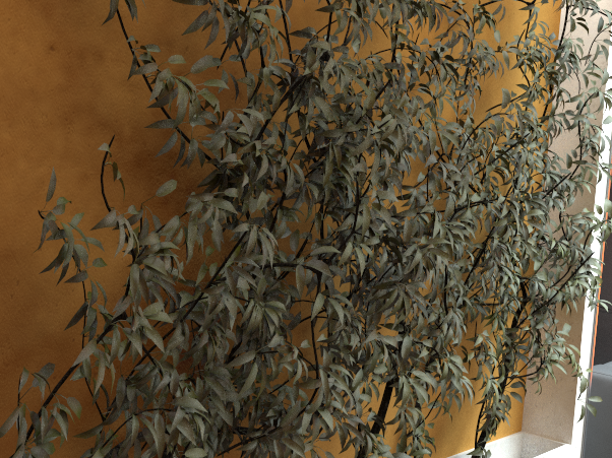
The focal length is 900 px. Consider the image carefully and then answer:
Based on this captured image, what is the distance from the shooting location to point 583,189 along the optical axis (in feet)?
12.3

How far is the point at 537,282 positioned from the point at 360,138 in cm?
135

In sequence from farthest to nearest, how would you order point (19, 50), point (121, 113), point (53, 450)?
point (121, 113) → point (19, 50) → point (53, 450)

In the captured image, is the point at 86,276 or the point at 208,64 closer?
the point at 86,276

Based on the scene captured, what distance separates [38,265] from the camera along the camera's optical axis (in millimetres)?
2177

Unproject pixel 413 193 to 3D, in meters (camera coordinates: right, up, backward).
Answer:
(0.34, 0.11, -2.88)

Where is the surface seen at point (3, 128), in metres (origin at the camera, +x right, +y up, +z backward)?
(-0.69, 0.23, -2.07)

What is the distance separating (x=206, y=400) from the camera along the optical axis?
243cm

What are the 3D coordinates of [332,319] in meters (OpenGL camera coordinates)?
(0.07, -0.24, -2.40)

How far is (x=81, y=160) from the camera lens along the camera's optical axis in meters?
2.23

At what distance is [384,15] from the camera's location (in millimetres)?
2625

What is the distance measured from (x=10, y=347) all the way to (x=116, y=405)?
34 cm

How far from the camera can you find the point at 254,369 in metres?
2.11

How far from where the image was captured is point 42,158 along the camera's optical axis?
2149mm

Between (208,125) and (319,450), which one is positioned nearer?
(208,125)

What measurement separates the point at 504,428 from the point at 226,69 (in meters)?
2.35

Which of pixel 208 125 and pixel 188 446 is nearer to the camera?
pixel 208 125

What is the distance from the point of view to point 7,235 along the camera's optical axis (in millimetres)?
2105

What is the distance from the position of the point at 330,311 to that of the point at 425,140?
2.10 feet

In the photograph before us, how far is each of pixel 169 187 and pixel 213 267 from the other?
0.21 metres

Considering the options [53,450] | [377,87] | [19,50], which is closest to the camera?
[53,450]

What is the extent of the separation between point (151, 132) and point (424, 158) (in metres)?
1.07

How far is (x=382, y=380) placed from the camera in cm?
275
